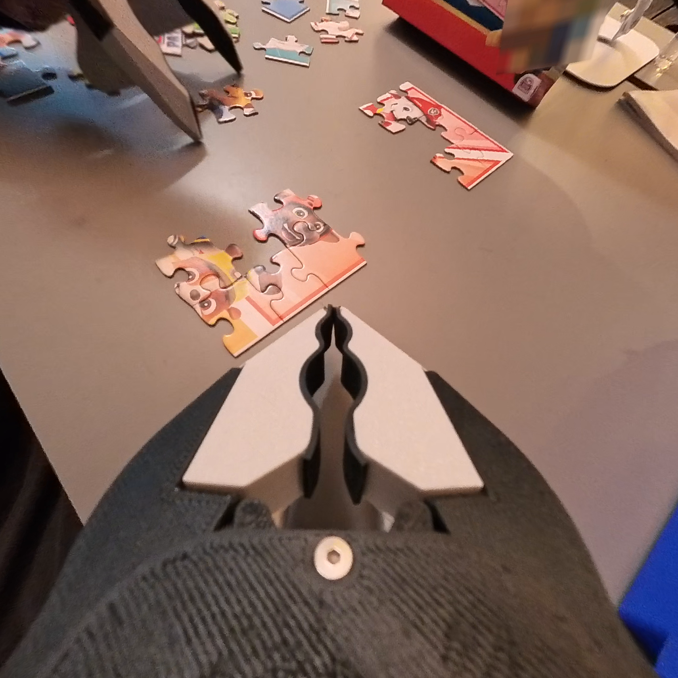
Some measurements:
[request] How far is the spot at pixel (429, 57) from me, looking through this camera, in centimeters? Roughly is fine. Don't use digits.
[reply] thirty-one centimetres
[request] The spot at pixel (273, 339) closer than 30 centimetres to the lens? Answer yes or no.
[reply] yes
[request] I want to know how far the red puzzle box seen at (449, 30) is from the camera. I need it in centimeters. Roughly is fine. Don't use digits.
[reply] twenty-nine centimetres
